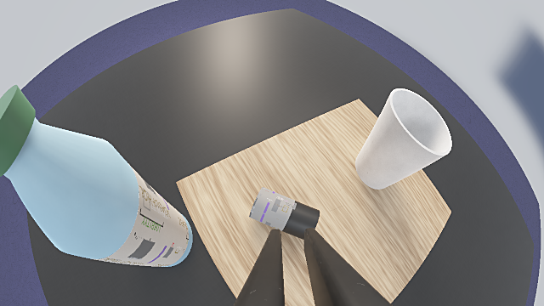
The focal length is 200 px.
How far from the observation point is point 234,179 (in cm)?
21.9

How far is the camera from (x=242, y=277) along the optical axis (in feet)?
0.541

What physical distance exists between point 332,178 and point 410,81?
1.314 feet

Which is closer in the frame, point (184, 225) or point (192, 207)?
point (184, 225)

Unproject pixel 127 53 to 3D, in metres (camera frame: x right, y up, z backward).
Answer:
(-1.783, 1.225, -1.798)

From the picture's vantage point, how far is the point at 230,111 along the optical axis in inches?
10.75

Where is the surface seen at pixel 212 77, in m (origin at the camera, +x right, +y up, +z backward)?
(-0.100, 0.127, -0.311)

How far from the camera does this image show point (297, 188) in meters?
0.222

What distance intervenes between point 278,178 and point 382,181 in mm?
123

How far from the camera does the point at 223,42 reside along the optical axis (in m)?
0.380

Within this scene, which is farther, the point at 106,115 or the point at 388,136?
the point at 106,115

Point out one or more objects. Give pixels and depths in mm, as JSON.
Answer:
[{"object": "bottle", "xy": [87, 192], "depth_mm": 53}, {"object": "battery", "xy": [284, 213], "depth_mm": 172}, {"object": "cup", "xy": [396, 144], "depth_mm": 159}]

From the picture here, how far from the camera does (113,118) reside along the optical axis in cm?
24.6

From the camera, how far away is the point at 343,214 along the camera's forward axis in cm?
21.0

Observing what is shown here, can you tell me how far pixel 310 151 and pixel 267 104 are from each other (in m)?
0.098

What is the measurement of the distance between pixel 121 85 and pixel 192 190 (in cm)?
27.4

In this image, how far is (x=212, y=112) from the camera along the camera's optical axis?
0.269 meters

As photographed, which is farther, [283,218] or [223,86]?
[223,86]
